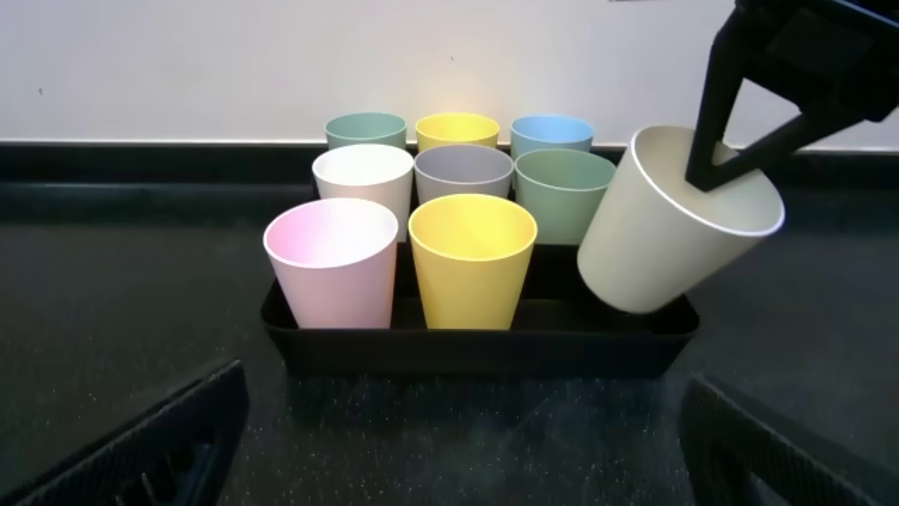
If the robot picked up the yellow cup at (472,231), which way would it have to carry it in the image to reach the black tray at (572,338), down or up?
Down
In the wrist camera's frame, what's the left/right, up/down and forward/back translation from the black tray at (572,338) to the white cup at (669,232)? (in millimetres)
Right: 31 mm, up: 58 mm and back: 49 mm
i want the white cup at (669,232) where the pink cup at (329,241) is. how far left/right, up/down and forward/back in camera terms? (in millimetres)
Left: 178 mm, down: 2 mm and forward: 81 mm
